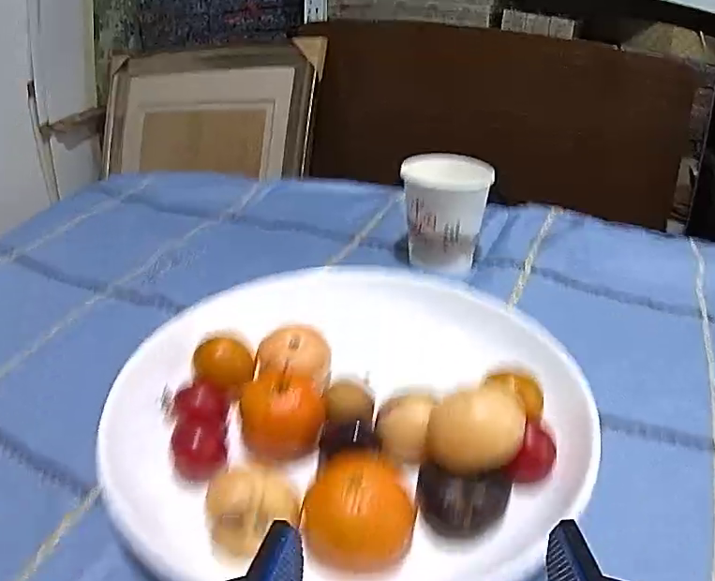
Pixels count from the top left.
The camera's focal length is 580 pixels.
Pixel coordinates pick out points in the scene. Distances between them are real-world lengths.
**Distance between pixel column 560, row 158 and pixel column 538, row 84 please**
I get 169mm.

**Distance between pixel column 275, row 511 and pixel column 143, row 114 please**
I get 1478mm.

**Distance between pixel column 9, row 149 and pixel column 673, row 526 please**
I get 1608mm.

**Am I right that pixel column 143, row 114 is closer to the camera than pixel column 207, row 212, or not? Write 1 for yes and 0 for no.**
0

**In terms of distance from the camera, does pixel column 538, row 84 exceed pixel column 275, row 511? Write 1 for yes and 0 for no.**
1

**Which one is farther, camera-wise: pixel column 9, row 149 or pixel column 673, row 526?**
My answer is pixel column 9, row 149.

